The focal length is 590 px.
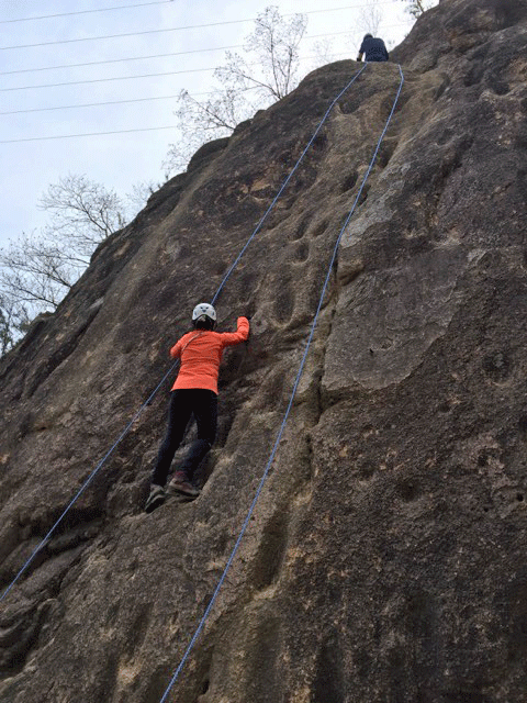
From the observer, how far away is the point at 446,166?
19.7 ft

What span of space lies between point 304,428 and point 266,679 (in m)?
1.87

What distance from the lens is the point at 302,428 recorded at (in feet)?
16.0

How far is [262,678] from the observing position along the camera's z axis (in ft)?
12.1

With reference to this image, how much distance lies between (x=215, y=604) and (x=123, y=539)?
1412 millimetres

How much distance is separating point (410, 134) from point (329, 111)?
6.27 feet

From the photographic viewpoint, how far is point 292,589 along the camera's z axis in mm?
3920

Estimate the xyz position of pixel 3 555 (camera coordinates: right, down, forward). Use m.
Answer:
(-2.70, 2.12, 6.13)

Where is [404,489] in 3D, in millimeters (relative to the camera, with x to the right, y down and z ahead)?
(968, 945, 4039)

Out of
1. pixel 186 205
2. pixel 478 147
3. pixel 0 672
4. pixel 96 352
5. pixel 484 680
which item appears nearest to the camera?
pixel 484 680

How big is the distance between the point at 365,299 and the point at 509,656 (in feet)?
10.2

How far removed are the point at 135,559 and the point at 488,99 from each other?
5887 millimetres

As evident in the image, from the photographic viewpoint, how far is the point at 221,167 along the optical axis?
31.0 feet

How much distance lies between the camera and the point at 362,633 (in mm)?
3537

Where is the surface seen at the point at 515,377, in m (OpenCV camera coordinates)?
(1.79, 0.18, 4.19)

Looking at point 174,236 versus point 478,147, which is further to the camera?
point 174,236

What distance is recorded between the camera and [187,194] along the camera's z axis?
9.41 m

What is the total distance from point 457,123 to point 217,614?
18.0ft

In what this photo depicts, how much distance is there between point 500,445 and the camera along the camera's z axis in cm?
390

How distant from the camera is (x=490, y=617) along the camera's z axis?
329 centimetres

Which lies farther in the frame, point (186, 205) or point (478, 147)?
point (186, 205)

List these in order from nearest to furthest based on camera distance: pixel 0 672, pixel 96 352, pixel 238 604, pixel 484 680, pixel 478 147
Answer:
pixel 484 680 < pixel 238 604 < pixel 0 672 < pixel 478 147 < pixel 96 352

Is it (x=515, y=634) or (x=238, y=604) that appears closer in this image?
(x=515, y=634)
